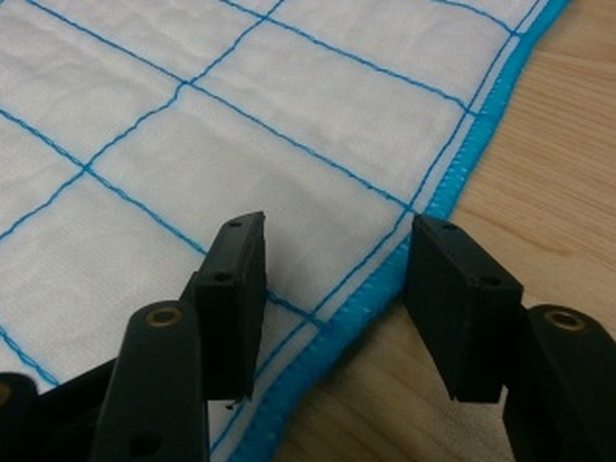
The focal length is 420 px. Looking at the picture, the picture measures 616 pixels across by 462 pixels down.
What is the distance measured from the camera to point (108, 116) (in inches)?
5.50

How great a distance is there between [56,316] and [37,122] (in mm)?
72

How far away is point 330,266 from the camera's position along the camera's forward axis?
0.374 ft

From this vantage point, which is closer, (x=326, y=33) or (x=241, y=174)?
(x=241, y=174)

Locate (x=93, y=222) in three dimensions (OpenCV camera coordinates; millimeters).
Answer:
(-62, -3, 119)

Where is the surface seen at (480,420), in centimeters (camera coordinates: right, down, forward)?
(3.9, 4.3, 9.6)

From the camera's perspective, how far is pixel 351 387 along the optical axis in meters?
0.099

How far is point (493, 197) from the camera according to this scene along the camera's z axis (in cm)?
12.6

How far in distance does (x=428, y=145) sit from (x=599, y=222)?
0.175 ft

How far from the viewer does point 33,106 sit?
0.142 meters

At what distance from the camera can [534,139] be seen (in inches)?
5.39

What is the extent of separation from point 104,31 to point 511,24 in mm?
160

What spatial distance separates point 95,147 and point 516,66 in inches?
5.90

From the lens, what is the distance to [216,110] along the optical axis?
0.462 feet

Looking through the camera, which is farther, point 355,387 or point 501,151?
point 501,151

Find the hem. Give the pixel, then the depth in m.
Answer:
[370, 289], 0.111 m

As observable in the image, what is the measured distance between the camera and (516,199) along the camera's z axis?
0.126m

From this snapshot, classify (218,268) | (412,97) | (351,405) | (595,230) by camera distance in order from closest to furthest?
(218,268) < (351,405) < (595,230) < (412,97)
